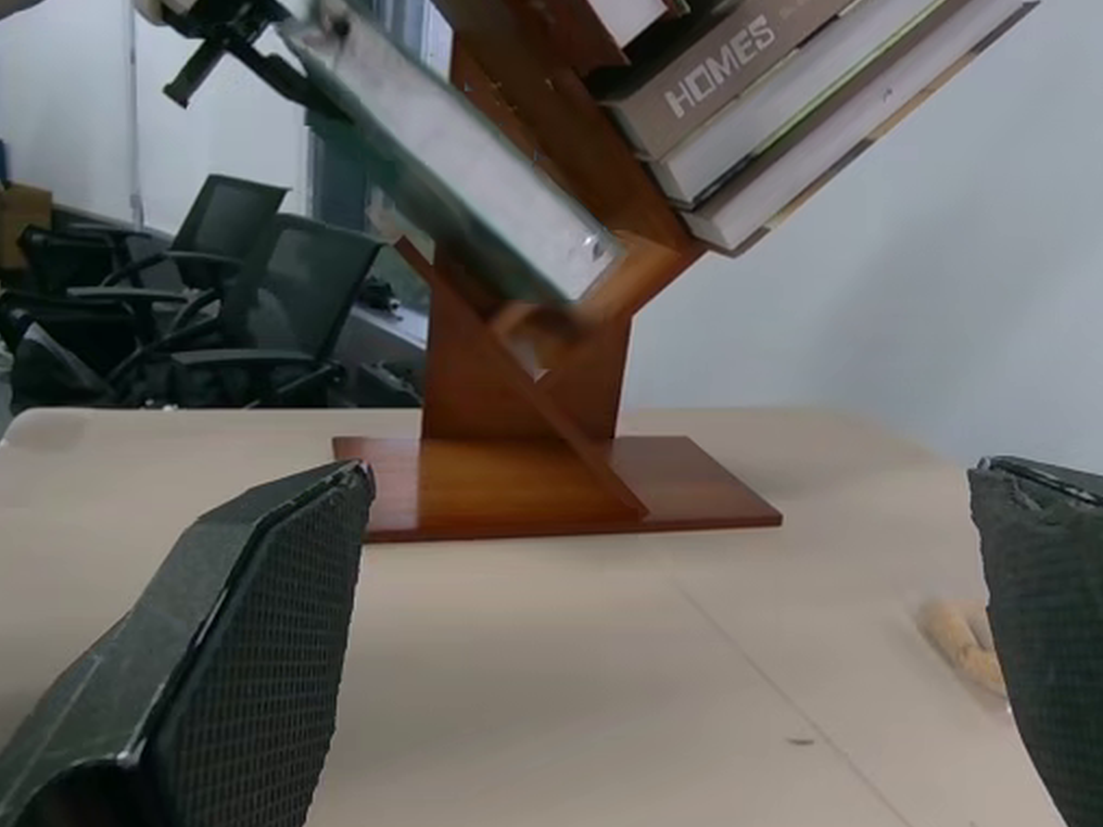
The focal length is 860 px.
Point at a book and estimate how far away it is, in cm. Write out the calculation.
Pixel: (454, 166)
Edge pixels: (288, 20), (584, 296)
Span in pixels = sqrt((584 - 288)^2 + (296 - 20)^2) = 405 px
Real span ≈ 16.2 cm
Distance from the camera = focal length * real span / span in pixels = 860 * 16.2 / 405 = 34.4 cm
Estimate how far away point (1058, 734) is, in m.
0.081
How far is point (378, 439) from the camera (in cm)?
63.5
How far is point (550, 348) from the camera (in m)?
0.541
